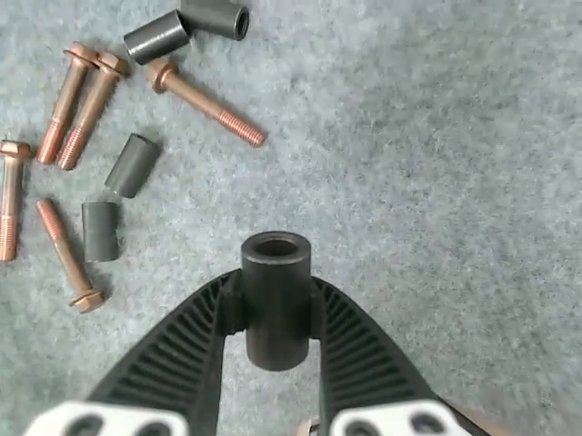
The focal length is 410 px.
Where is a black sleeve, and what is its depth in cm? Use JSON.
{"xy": [275, 267], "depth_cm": 11.2}
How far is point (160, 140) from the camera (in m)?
0.244
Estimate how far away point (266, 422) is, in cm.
23.8
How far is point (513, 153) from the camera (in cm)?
21.4
